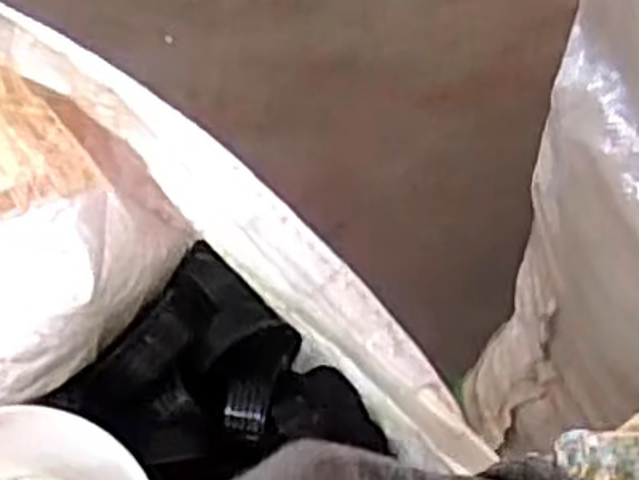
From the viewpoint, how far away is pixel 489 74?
5.393 feet

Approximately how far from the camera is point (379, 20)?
1.991m

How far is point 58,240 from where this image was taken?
518 mm

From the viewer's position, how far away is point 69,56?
0.529 meters

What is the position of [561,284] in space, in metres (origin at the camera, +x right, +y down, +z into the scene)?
(0.188, 0.034, 0.775)

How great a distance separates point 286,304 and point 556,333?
0.404m

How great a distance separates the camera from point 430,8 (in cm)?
199.7

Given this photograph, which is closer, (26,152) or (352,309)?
(352,309)

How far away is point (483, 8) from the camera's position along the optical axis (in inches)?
63.35

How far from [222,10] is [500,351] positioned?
1.224 metres

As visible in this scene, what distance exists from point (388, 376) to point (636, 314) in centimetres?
27.9

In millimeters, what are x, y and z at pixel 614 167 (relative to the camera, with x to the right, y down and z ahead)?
(186, -45, 635)

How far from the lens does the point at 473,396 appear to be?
101.0 cm

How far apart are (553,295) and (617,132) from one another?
0.582ft

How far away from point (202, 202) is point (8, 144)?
0.099 m

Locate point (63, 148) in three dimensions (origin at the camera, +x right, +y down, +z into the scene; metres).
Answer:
(-0.132, -0.046, 0.538)

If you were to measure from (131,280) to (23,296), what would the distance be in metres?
0.060

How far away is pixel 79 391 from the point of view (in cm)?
53.5

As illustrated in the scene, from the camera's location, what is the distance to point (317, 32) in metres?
1.984
